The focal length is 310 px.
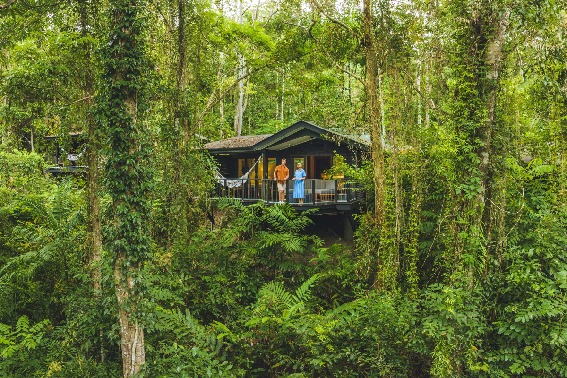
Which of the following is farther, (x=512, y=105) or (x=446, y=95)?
(x=446, y=95)

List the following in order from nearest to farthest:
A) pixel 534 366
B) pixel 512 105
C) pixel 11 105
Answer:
1. pixel 534 366
2. pixel 512 105
3. pixel 11 105

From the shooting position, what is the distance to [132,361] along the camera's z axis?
5043 millimetres

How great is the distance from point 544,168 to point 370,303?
3697 mm

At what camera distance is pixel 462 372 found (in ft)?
17.4

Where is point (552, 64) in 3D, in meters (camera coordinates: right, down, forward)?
(4.34, -2.01, 4.96)

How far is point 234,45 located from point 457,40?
728cm

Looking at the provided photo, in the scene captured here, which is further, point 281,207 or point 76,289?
point 281,207

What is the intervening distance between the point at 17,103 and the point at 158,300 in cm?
511

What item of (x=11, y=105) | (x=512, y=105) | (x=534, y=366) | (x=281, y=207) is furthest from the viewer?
(x=281, y=207)

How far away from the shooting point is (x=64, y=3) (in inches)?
274

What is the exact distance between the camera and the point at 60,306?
7609mm

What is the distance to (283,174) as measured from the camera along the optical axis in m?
11.2

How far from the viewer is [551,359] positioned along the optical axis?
461cm

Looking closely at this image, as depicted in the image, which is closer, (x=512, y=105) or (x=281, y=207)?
(x=512, y=105)

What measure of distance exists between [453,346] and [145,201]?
5.46 metres

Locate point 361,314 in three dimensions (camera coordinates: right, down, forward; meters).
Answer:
(1.47, 2.39, 5.82)

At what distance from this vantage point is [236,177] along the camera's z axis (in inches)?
715

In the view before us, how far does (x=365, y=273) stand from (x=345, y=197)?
403cm

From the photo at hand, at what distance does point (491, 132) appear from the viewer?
5.17 metres

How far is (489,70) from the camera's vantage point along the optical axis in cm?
507

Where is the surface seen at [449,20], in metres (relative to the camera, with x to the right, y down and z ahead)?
(3.24, -3.29, 5.99)

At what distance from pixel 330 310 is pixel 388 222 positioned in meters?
2.24
